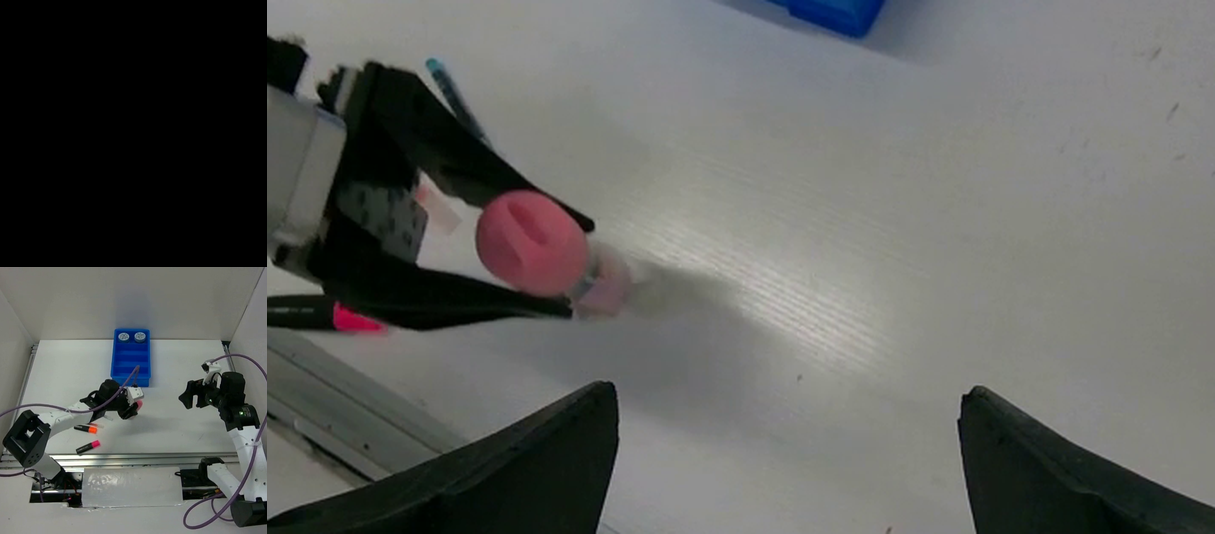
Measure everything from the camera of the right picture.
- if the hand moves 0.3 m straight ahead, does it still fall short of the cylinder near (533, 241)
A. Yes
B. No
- B
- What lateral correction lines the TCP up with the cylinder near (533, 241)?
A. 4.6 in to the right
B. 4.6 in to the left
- B
